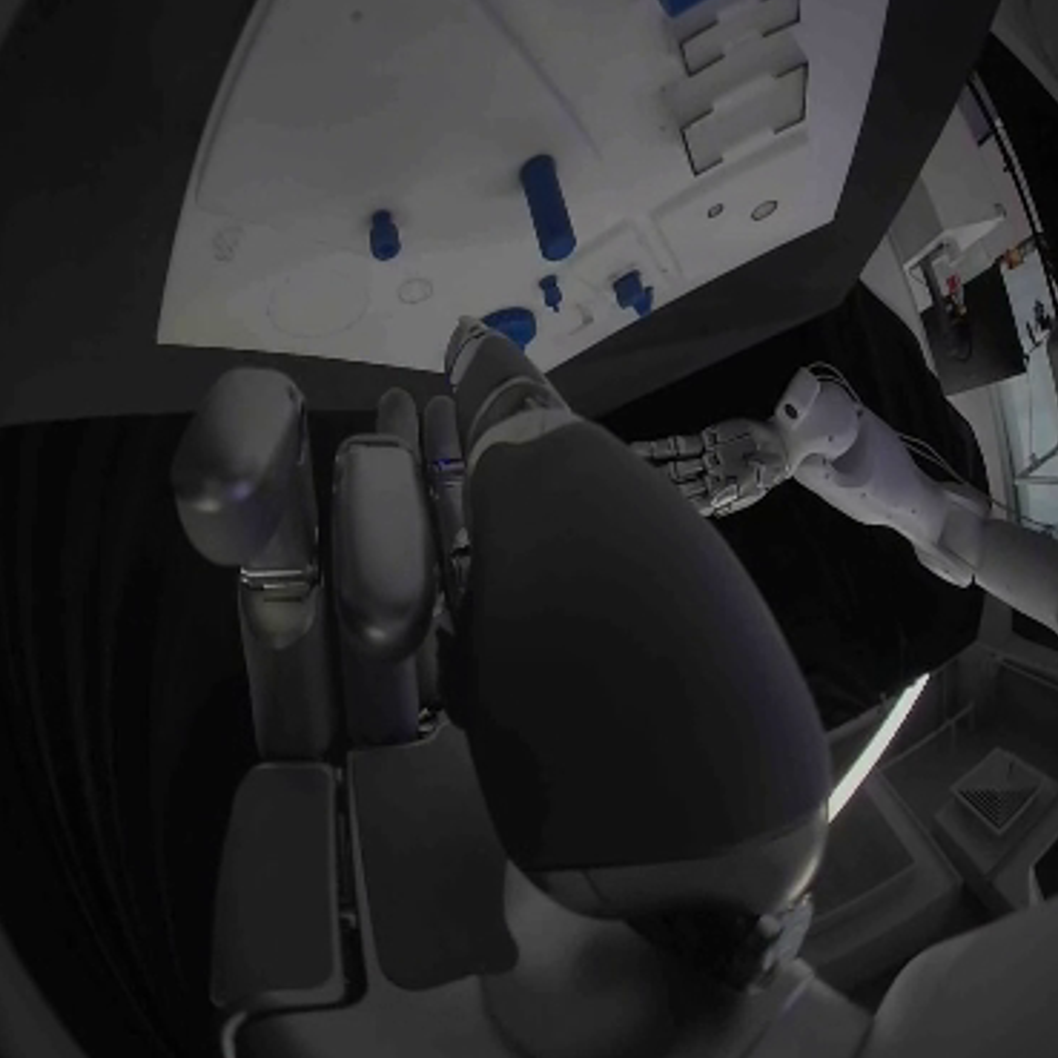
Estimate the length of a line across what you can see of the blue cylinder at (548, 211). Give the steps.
Actual size ≈ 4.0 cm
Endpoints: (534, 160), (562, 259)
Apparent size = √((562 − 534)² + (259 − 160)²) = 103 px
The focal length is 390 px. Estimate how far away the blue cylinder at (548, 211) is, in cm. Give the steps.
Distance = focal length × actual size ÷ apparent size = 390 × 4.0 ÷ 103 = 15.1 cm
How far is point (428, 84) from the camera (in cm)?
10.1
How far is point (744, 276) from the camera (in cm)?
37.2
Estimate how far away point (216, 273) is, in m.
0.137
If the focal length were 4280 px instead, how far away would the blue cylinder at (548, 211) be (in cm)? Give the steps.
Distance = focal length × actual size ÷ apparent size = 4280 × 4.0 ÷ 103 = 166.2 cm
